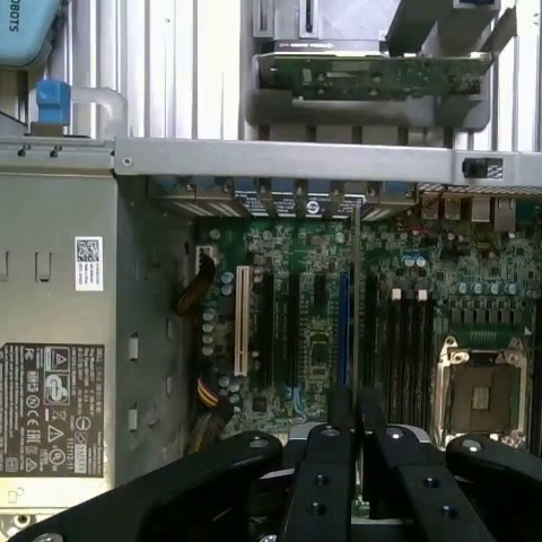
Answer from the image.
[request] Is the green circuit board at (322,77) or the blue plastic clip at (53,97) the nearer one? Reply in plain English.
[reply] That's the blue plastic clip.
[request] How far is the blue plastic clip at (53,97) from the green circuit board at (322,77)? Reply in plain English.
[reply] My estimate is 18.1 centimeters.
